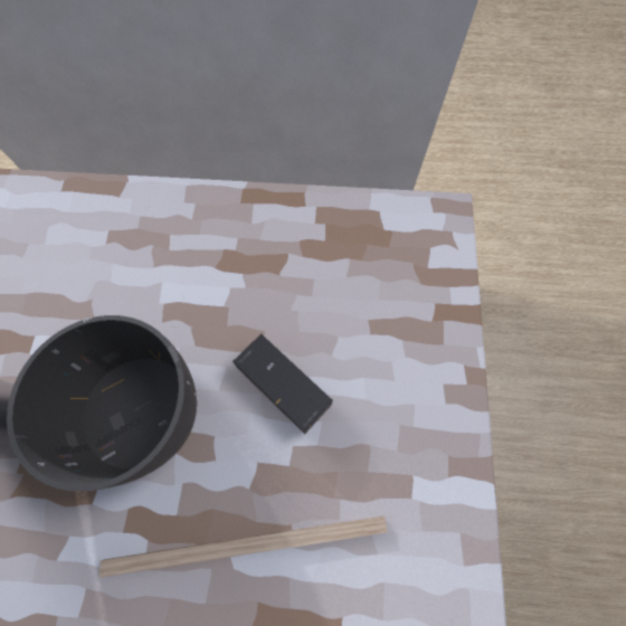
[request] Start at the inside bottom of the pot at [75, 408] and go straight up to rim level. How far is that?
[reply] 0.081 m.
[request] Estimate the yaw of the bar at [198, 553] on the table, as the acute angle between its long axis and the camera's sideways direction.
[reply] 8 degrees.
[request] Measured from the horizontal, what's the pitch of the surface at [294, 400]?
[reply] 0 degrees.
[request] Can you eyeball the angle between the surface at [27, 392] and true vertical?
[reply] 2 degrees.
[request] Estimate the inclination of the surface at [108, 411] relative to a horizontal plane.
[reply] 0 degrees.
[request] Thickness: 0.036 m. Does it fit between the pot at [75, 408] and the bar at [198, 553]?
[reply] Yep.
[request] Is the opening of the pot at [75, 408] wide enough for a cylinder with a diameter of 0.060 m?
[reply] Yep.
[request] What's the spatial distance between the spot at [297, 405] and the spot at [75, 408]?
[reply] 0.208 m.
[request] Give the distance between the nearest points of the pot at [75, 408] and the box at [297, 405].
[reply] 0.038 m.
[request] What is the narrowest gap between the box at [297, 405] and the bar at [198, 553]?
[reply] 0.077 m.
